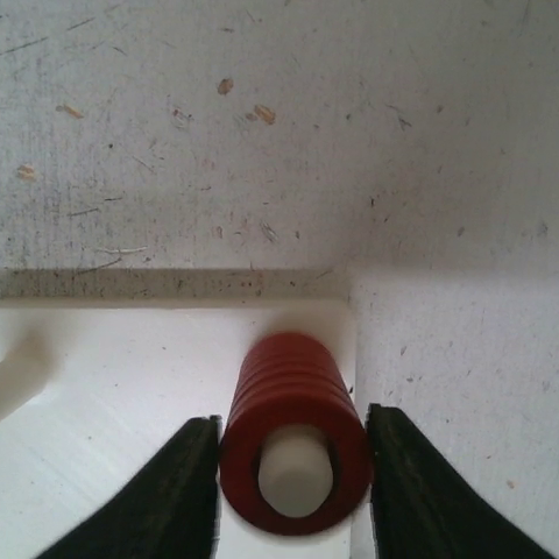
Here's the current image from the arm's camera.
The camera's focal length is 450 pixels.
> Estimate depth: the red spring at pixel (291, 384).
9.5 cm.
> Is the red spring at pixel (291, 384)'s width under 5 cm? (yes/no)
Yes
